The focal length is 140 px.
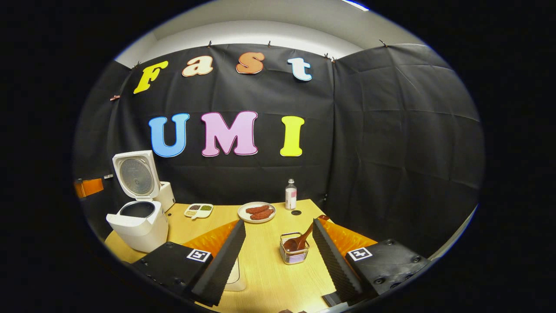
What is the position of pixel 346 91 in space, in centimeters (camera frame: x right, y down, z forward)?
(57.5, -65.4, 94.4)

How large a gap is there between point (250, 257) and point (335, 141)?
107.0cm

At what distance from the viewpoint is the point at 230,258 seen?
0.255ft

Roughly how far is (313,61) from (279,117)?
2.607ft

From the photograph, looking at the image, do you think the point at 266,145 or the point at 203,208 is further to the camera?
the point at 266,145

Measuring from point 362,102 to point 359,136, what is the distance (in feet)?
1.009

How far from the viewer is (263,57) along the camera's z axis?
82.0cm

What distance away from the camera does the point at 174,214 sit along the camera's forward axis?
56.7 centimetres

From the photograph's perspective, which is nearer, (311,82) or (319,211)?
(319,211)

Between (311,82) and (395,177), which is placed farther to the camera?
(311,82)

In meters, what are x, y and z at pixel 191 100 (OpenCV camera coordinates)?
(-0.575, -0.447, 0.711)

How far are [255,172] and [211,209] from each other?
401 millimetres

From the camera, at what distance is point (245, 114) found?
0.846 m

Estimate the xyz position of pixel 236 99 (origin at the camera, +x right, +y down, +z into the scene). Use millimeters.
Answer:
(-276, -447, 811)

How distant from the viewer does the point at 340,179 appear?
101.6 centimetres

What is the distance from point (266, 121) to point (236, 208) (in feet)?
2.160

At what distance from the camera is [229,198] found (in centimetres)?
87.6

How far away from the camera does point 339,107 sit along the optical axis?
1.027 meters

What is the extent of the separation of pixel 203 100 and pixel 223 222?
2.764 ft

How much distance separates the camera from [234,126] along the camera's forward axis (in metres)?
0.830

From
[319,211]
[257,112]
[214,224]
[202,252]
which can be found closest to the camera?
[202,252]

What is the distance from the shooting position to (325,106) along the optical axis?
1044 millimetres

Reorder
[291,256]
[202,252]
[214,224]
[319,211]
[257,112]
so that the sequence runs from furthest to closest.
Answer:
[257,112]
[319,211]
[214,224]
[291,256]
[202,252]
